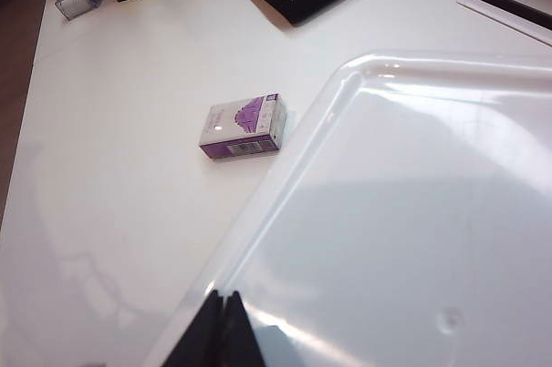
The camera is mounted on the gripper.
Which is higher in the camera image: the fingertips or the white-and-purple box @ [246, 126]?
the white-and-purple box @ [246, 126]
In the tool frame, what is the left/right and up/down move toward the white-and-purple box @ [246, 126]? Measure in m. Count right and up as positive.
[-0.014, -0.100]
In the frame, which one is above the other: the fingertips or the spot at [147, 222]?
the spot at [147, 222]
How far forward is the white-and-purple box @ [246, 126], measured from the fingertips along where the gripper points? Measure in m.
0.271
